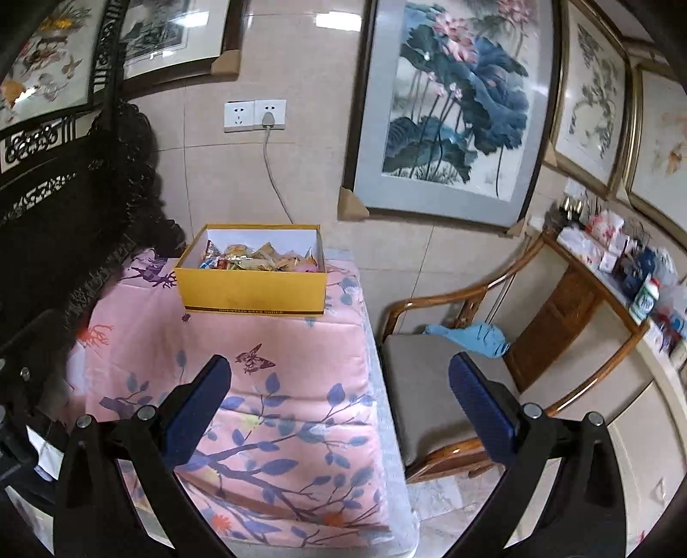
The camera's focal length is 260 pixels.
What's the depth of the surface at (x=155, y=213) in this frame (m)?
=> 0.627 m.
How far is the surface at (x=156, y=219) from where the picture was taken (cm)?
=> 63.8 cm.
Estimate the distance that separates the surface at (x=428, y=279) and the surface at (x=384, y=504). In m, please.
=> 0.818 m.
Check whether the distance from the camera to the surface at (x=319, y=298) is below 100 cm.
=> Yes.
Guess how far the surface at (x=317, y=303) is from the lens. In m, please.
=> 0.562 m.
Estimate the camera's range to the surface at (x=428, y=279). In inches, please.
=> 38.3 in.
